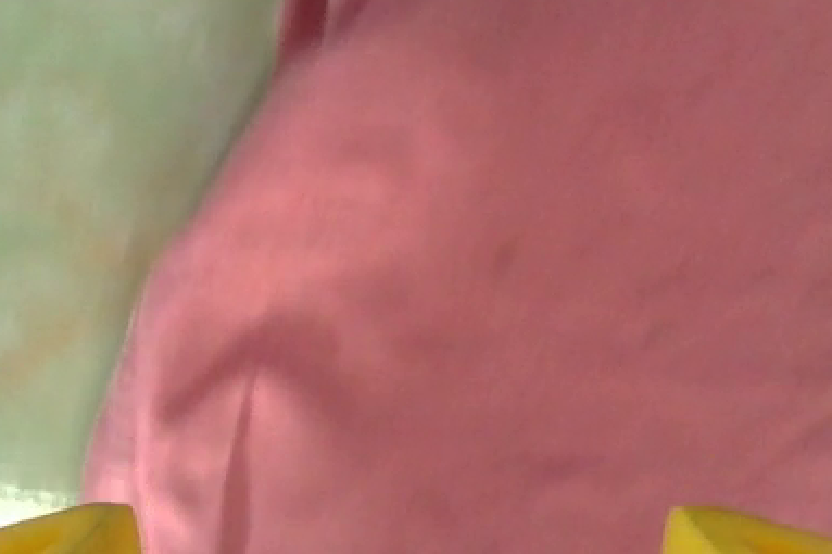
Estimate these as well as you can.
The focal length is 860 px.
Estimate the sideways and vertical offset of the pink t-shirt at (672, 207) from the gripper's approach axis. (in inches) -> right by 2.8, down by 1.3
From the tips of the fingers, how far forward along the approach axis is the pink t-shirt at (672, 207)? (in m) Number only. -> 0.132
